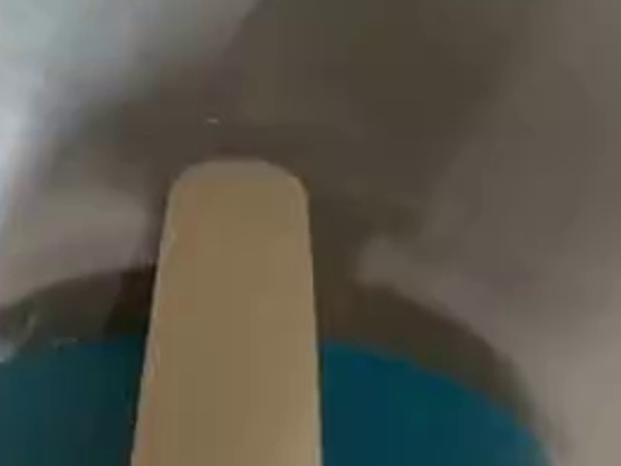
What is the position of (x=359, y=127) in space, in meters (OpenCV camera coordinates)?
(0.012, -0.025, 0.224)

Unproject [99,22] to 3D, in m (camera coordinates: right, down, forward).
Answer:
(-0.047, -0.046, 0.203)

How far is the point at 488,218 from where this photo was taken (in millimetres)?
243

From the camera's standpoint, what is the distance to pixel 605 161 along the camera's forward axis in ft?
0.76

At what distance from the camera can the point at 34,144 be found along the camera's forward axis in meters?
0.23

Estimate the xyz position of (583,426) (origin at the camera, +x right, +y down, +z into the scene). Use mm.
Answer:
(90, 64, 307)

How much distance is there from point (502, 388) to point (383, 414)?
83 mm

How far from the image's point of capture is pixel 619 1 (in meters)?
0.20

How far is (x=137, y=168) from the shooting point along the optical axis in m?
0.23

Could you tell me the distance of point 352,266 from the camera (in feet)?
0.84

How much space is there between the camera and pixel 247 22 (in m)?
0.20

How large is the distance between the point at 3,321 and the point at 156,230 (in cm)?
6.1

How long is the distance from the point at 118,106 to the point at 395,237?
80 millimetres

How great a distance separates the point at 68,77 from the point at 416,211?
93 millimetres

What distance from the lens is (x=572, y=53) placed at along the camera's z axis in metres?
0.21

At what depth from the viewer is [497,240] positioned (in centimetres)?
24.9
